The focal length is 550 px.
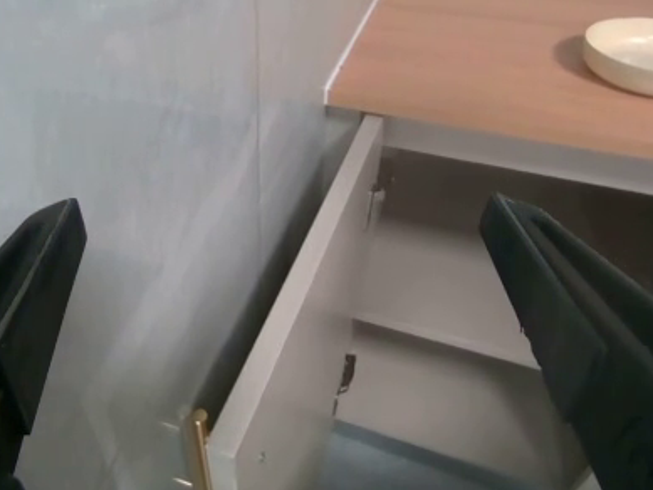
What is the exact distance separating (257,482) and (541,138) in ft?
1.280

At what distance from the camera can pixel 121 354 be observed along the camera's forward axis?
238 mm

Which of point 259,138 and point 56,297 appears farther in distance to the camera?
point 259,138

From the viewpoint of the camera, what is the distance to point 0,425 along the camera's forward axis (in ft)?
0.251

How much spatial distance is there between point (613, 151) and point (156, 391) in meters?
0.448

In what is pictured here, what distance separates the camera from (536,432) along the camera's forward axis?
1025 mm

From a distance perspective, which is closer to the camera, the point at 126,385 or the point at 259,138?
the point at 126,385

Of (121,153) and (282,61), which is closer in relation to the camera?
(121,153)

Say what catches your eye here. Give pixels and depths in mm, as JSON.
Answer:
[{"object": "cabinet door", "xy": [287, 333], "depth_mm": 315}]

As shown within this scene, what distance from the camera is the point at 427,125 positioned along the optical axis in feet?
1.816

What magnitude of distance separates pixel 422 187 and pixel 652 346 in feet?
3.097

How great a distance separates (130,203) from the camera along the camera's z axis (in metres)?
0.210

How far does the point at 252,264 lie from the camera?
41.5 cm

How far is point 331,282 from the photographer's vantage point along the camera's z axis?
1.468 ft

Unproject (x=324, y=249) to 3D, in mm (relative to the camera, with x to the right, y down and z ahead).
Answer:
(-3, 3, 378)

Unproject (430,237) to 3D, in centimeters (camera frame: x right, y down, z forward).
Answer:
(16.8, -1.3, 93.8)

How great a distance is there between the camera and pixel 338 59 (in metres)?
0.546

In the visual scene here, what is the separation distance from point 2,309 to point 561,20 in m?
0.779
